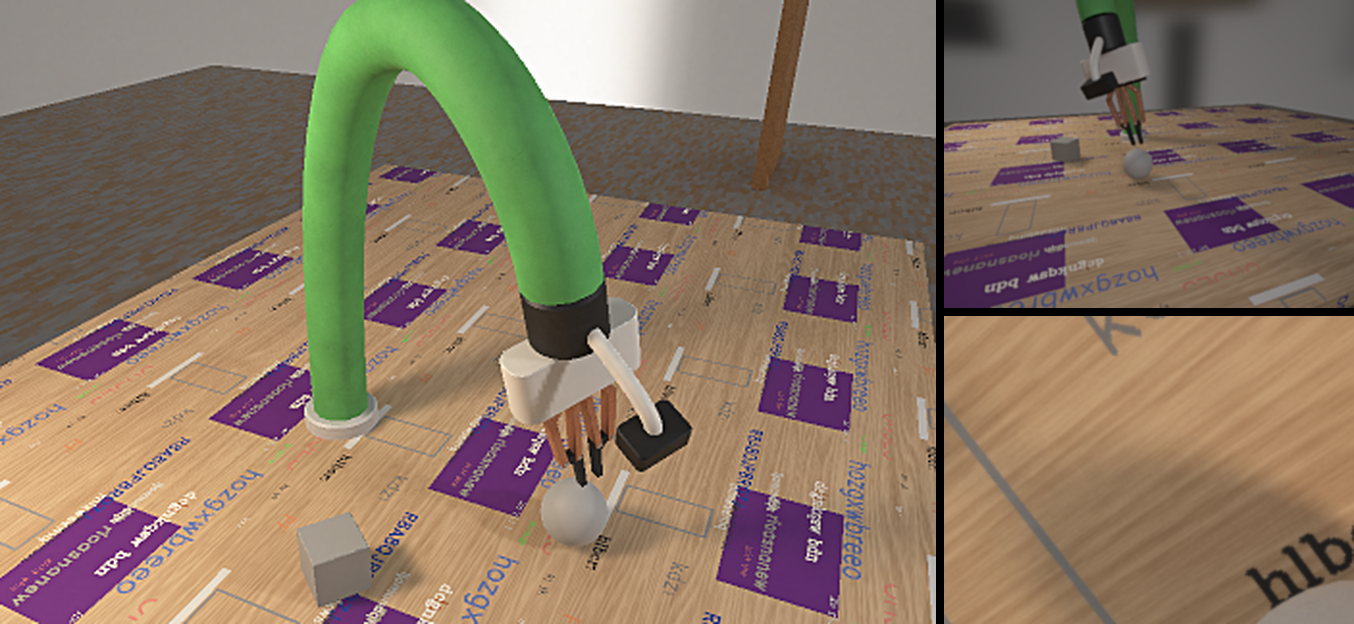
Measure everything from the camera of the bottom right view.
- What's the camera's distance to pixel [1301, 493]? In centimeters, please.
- 20.2 centimeters
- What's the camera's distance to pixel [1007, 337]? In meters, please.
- 0.217 meters
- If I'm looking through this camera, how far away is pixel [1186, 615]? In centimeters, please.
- 22.2 centimeters
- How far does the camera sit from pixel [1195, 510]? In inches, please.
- 8.4 inches
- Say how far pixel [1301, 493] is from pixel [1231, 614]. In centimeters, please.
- 3.8 centimeters
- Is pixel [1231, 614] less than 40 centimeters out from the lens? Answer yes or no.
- yes
